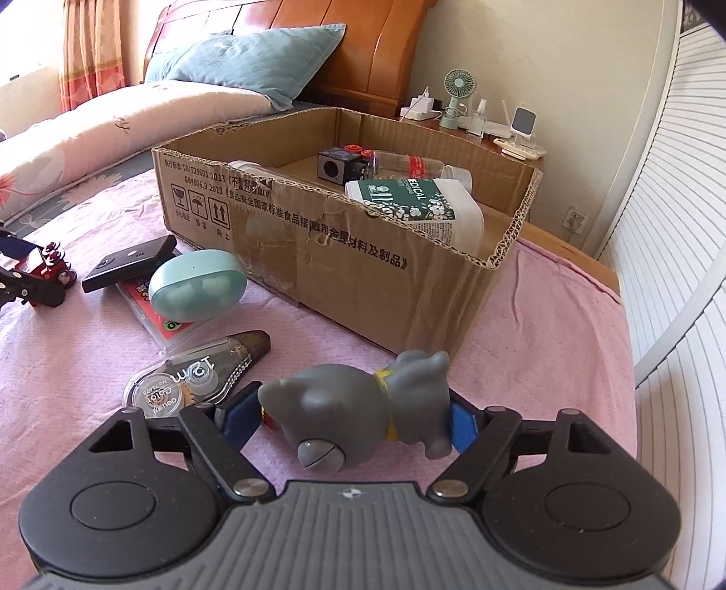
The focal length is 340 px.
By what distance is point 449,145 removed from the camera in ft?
1.055

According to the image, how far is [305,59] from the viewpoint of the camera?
86.1 cm

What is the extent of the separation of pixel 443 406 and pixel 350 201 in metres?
0.093

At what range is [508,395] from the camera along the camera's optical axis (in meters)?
0.176

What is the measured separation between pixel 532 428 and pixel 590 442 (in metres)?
0.018

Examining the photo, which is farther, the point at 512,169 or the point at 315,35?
the point at 315,35

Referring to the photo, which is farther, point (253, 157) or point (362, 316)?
point (253, 157)

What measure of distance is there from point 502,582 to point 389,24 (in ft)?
4.072

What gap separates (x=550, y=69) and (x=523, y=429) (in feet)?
4.047

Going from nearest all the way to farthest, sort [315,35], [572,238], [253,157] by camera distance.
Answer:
1. [253,157]
2. [315,35]
3. [572,238]

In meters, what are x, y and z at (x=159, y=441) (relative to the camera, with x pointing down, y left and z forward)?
(0.035, 0.052, 0.076)

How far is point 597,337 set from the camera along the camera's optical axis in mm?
217

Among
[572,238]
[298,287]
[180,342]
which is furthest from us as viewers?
[572,238]

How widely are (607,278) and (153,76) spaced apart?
2.095 m

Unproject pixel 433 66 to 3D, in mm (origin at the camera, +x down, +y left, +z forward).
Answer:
(-871, -281, 945)

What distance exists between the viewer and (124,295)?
18.5cm

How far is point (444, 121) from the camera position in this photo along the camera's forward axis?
36.08 inches

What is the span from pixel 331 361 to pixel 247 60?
112.1 cm

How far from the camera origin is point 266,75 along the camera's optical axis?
832 mm

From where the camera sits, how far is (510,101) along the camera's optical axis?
90.5cm

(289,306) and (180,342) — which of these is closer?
(180,342)

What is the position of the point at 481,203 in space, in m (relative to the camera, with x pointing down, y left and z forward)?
(-0.118, -0.139, 0.337)

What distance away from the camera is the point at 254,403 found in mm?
114
